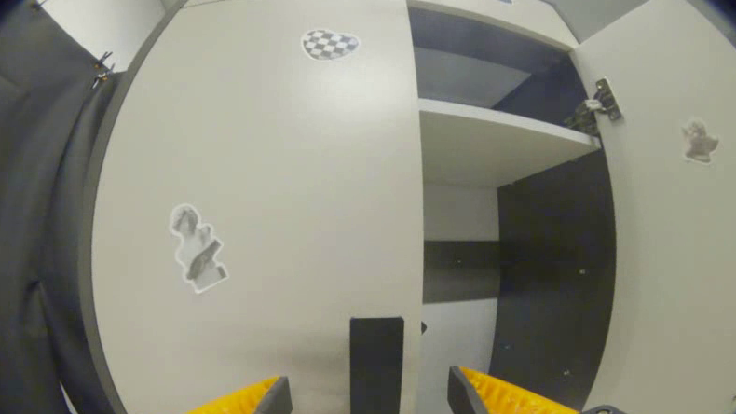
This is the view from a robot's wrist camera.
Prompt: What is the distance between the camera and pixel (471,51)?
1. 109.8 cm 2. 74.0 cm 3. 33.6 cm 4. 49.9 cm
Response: 3.

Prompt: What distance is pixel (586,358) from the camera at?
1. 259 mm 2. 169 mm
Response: 1.

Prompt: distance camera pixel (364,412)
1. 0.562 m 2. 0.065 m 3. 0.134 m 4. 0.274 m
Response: 3.

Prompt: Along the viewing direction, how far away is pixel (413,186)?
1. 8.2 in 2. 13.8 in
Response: 1.

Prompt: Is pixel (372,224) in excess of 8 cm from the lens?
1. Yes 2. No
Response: 1.

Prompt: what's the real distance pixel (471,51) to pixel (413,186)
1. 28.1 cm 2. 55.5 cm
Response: 1.

